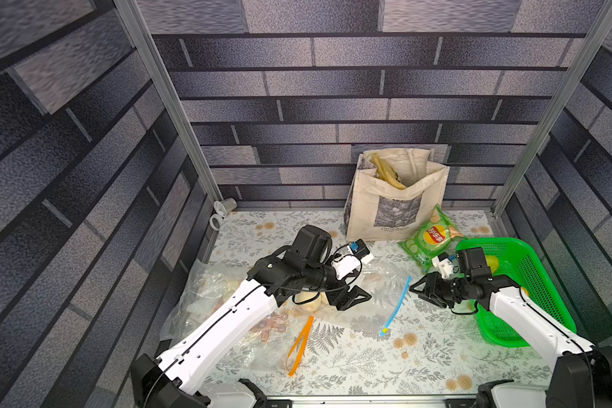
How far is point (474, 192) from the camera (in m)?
1.215
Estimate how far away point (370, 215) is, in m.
1.028
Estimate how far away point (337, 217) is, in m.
1.209
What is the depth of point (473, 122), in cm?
98.3
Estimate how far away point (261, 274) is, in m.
0.508
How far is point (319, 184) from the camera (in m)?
1.174
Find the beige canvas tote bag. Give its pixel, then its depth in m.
(376, 211), 1.010 m
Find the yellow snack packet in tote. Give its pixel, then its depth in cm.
(386, 172), 96.7 cm
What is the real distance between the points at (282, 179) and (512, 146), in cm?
87.5
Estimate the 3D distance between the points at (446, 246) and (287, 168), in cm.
66.1
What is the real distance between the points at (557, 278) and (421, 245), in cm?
43.1
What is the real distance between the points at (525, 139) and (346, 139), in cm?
63.4
